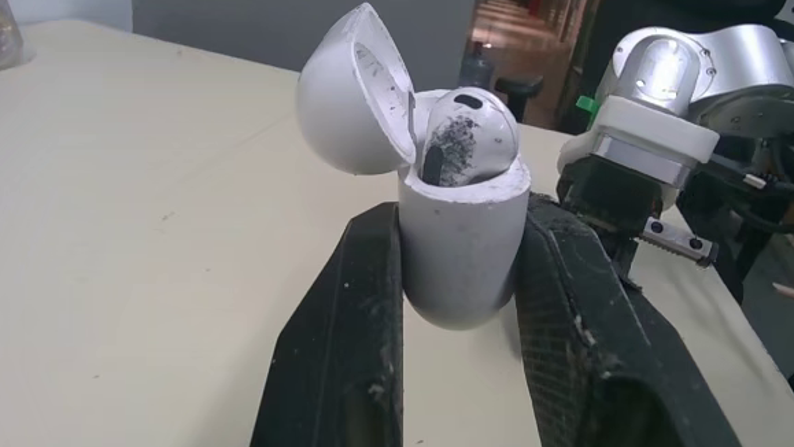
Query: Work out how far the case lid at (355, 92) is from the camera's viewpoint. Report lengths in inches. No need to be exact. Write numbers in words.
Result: Three inches
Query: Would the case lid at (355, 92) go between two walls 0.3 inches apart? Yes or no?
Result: No
